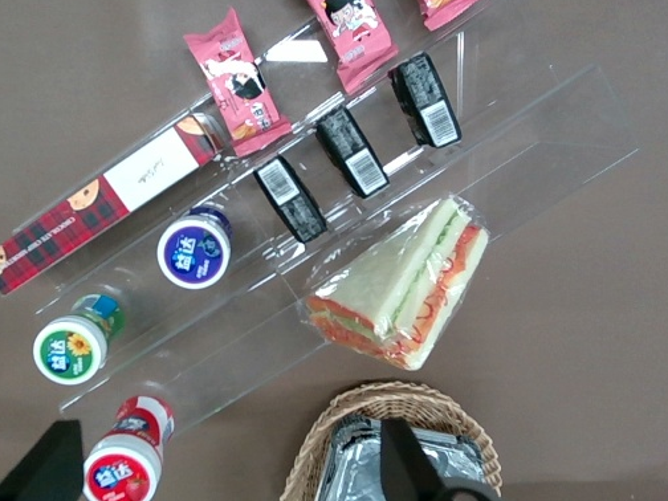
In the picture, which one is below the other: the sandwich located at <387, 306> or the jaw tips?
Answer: the jaw tips
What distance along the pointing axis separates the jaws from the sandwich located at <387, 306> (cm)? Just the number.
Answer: 16
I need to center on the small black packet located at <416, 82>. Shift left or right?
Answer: right
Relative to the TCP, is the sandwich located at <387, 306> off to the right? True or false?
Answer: true
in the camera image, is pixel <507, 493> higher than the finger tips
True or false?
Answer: false
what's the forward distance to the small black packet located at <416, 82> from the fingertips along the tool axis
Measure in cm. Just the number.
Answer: 26
